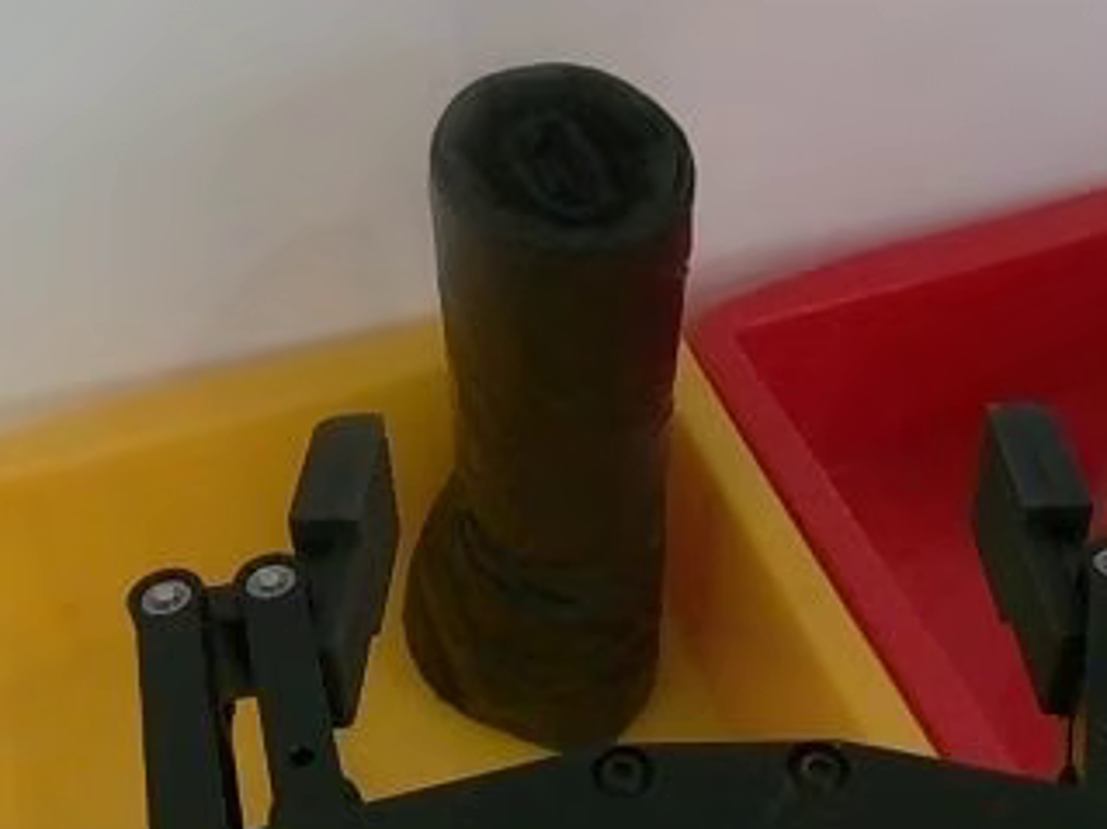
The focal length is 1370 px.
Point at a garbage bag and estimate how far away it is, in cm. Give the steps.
Position in the image: (550, 404)
Endpoints: (454, 399), (672, 413)
Span in the image = sqrt((672 - 454)**2 + (413 - 399)**2) = 218 px
True span ~ 3.9 cm
Depth = focal length * true span / span in the image = 1370 * 3.9 / 218 = 24.5 cm
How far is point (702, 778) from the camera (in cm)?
11.9
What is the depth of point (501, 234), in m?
0.208
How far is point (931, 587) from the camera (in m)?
0.363
